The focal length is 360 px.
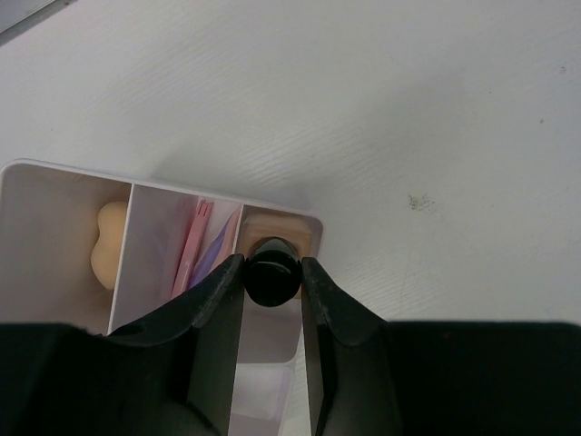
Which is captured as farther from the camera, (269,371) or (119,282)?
(269,371)

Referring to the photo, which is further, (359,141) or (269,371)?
(269,371)

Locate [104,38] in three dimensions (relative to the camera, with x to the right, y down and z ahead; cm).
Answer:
(-14.0, -14.2, 27.0)

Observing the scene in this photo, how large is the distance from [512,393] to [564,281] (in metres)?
0.314

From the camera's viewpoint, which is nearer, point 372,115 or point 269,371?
point 372,115

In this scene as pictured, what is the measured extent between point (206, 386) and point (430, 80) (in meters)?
0.264

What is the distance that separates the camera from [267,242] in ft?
0.507

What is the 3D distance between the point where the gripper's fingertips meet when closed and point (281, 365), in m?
0.095

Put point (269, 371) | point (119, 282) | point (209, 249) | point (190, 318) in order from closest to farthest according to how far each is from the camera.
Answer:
point (190, 318), point (119, 282), point (209, 249), point (269, 371)

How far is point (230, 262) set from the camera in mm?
133

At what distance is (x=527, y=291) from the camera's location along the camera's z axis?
0.905ft

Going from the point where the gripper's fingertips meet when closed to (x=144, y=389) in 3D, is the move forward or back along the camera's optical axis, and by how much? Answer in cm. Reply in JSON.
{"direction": "back", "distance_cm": 9.8}

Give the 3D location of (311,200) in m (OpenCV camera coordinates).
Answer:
(0.019, -0.018, 0.276)

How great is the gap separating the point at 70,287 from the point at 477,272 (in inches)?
11.24

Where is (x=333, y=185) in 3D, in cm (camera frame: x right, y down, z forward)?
(3.6, -2.9, 27.4)

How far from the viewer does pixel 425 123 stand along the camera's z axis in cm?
26.5

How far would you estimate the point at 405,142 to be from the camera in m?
0.267

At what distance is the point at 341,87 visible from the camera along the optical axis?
0.265m

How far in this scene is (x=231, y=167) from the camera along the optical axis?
0.276 m

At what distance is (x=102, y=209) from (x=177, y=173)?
7.4 cm

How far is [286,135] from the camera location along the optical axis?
27.1 cm

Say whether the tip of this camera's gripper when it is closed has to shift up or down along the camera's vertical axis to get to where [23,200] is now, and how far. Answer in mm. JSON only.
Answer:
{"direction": "up", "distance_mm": 28}

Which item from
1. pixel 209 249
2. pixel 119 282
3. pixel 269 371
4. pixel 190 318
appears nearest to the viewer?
pixel 190 318

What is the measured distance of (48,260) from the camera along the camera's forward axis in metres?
0.186

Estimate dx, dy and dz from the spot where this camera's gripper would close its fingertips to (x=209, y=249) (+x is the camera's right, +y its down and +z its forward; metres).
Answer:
(-0.052, 0.002, 0.113)

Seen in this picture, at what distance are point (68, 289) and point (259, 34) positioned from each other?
0.217 meters

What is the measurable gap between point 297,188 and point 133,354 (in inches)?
9.35
